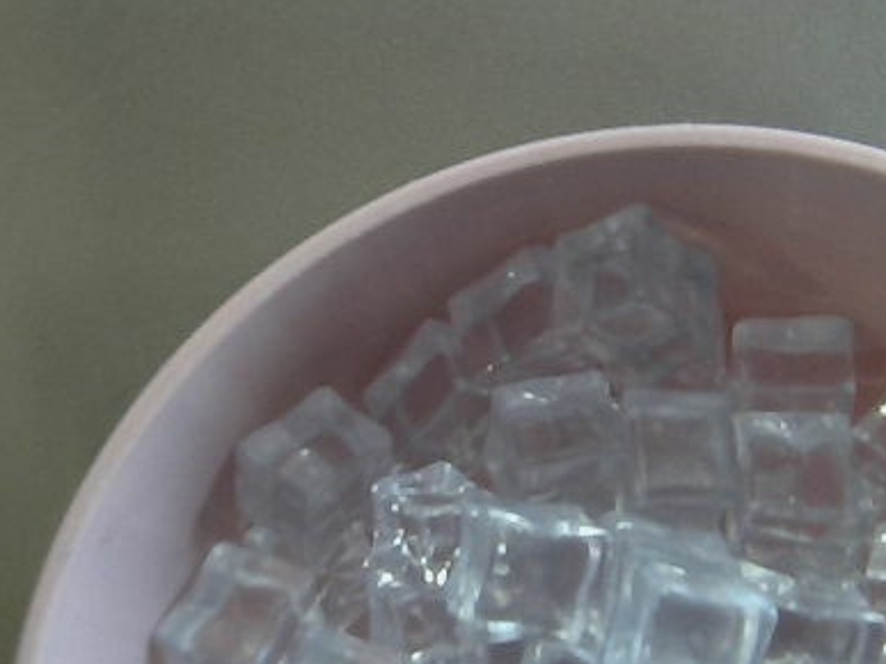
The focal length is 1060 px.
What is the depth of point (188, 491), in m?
0.189
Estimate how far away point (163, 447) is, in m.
0.165
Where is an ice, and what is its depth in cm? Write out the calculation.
Position in the image: (225, 633)
Opposite edges: (185, 593), (283, 652)
Size in pixels = √((283 − 185)² + (652 − 593)²) = 114 px
Real size ≈ 2.2 cm
Depth = focal length × real size ÷ size in pixels = 1060 × 2.2 ÷ 114 = 20.5 cm
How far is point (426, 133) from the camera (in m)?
0.254
